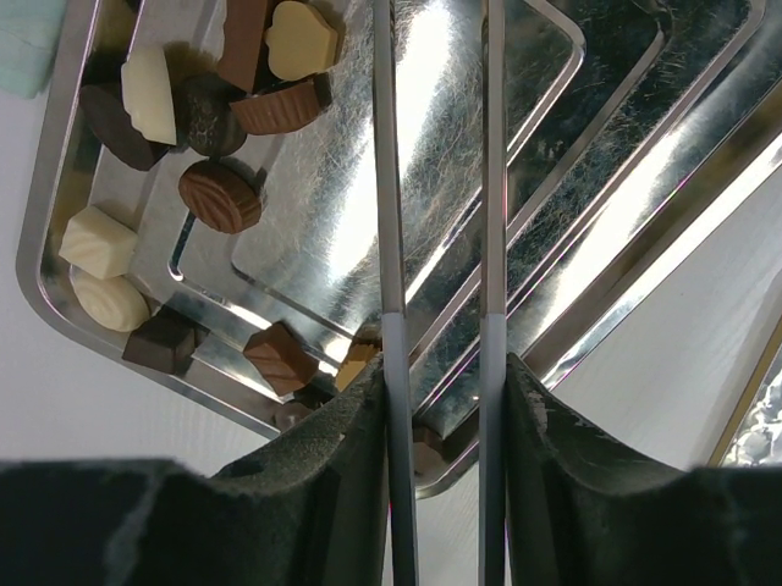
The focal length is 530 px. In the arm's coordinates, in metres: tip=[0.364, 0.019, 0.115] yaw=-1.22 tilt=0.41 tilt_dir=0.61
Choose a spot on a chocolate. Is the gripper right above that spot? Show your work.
Chocolate: at (218, 194)
Going straight down, the gripper lands at: (475, 230)
Gap right in the picture ≈ -0.109 m
Gap up in the picture ≈ 0.020 m
Picture right, in the arm's axes = (cos(yaw), sin(yaw)) = (cos(-1.22), sin(-1.22)) = (0.344, -0.939)
Picture up, in the arm's axes = (-sin(yaw), cos(yaw)) = (0.939, 0.344)
Move = gap right × picture right + gap up × picture up = -0.109 × (0.344, -0.939) + 0.020 × (0.939, 0.344) = (-0.019, 0.109) m
Goal = tip + move = (0.364, 0.019) + (-0.019, 0.109) = (0.345, 0.128) m
Length of the move = √((-0.019)² + 0.109²) = 0.111 m
Lined up (within 0.02 m)? 0.111 ≥ 0.02, so no
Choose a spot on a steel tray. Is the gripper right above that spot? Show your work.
Steel tray: at (671, 97)
Going straight down, the gripper lands at: (475, 230)
Gap right in the picture ≈ 0.075 m
Gap up in the picture ≈ 0.058 m
Picture right, in the arm's axes = (cos(yaw), sin(yaw)) = (cos(-1.22), sin(-1.22)) = (0.344, -0.939)
Picture up, in the arm's axes = (-sin(yaw), cos(yaw)) = (0.939, 0.344)
Move = gap right × picture right + gap up × picture up = 0.075 × (0.344, -0.939) + 0.058 × (0.939, 0.344) = (0.080, -0.050) m
Goal = tip + move = (0.364, 0.019) + (0.080, -0.050) = (0.444, -0.031) m
Length of the move = √(0.080² + (-0.050)²) = 0.094 m
Lined up (within 0.02 m)? 0.094 ≥ 0.02, so no
